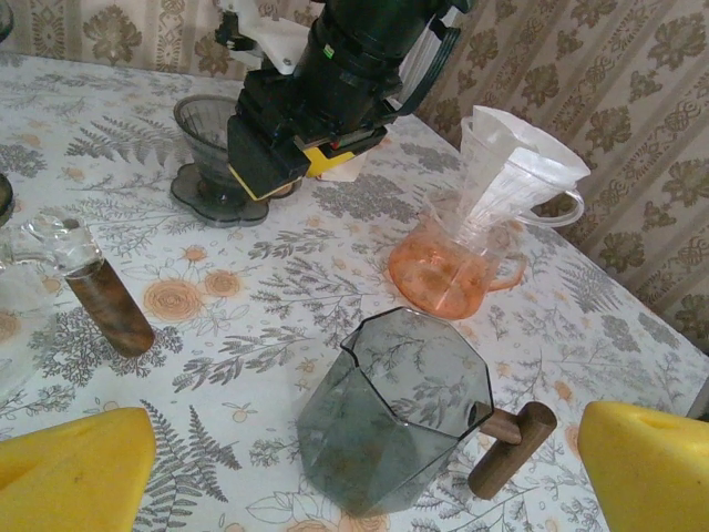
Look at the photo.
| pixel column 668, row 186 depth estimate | 0.628 metres |
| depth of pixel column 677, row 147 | 0.612 metres |
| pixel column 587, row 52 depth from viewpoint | 0.673 metres |
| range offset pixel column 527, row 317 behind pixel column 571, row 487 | 0.151 metres |
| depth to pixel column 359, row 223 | 0.491 metres |
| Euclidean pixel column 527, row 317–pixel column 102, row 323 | 0.415 metres |
